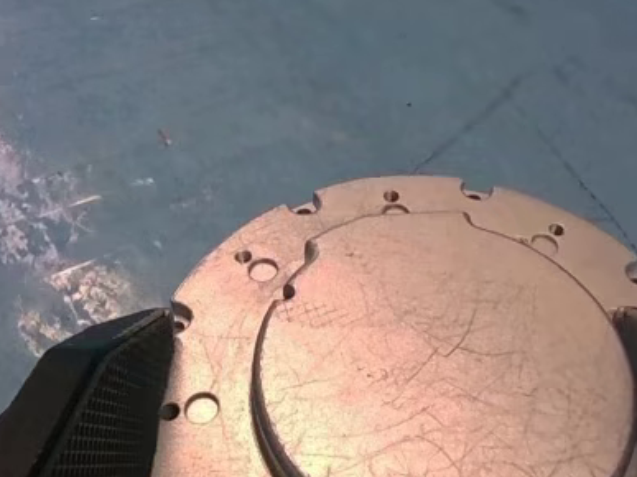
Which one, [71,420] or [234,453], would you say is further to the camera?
[234,453]

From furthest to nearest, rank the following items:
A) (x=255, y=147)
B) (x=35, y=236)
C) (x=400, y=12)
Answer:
(x=400, y=12) > (x=255, y=147) > (x=35, y=236)

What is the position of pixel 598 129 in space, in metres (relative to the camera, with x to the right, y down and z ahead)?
(0.089, -0.035, 0.208)

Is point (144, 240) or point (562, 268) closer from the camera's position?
point (562, 268)

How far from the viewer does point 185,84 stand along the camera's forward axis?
0.218 metres

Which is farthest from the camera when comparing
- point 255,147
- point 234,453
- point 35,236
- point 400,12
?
point 400,12

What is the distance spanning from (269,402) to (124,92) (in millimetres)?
154

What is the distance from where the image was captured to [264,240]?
11.6 cm

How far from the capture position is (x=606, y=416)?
88mm

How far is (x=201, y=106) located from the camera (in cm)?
21.1

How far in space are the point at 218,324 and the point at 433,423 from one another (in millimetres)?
37

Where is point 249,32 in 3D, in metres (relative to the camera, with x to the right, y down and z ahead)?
(-0.025, -0.076, 0.241)

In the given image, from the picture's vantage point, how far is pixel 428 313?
0.098 m

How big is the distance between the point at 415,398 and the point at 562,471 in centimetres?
2.1

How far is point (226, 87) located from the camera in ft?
0.714

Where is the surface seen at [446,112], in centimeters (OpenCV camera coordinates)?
(4.1, -4.1, 21.1)

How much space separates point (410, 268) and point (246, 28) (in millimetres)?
167

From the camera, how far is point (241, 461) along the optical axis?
0.286 ft

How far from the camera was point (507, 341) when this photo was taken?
9.5 centimetres

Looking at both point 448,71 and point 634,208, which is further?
point 448,71

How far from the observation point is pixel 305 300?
99mm

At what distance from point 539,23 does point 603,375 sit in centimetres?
19.5
